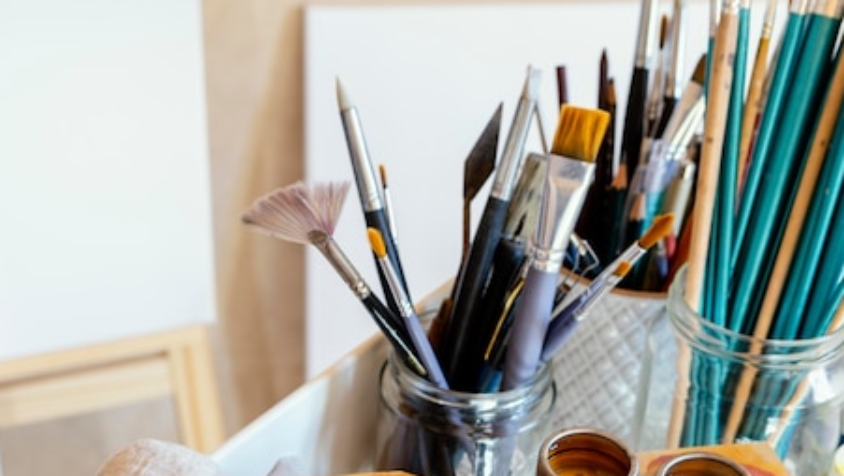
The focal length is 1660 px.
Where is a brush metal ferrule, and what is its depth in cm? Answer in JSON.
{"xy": [558, 210], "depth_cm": 69.2}
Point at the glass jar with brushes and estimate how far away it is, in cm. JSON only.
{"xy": [461, 428], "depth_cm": 76.4}
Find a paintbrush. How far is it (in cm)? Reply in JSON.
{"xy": [485, 240], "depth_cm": 73.9}
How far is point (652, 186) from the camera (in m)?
0.828
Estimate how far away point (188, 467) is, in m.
0.733
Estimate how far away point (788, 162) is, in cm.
73.4
